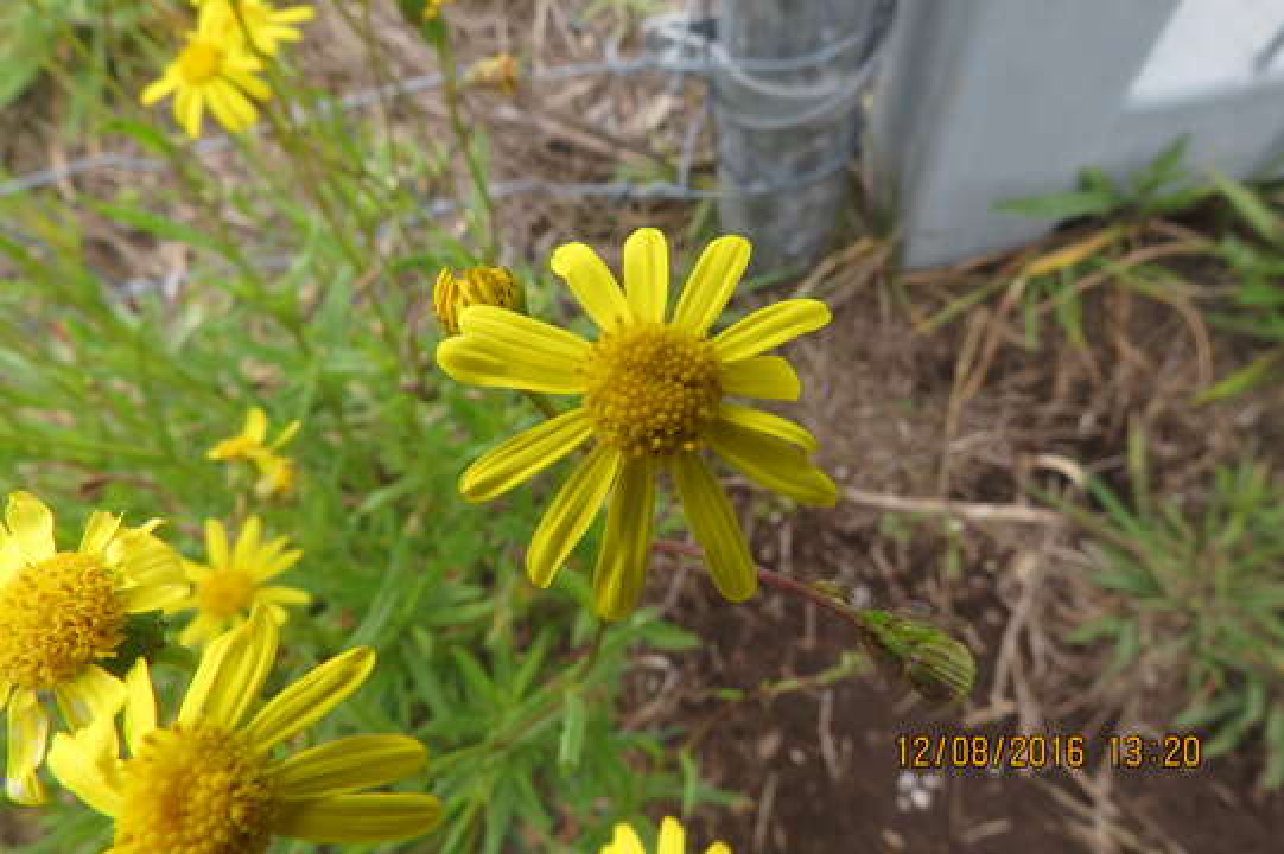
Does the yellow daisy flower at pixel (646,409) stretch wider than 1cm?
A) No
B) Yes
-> B
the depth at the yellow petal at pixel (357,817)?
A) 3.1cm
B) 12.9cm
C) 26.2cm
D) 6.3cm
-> D
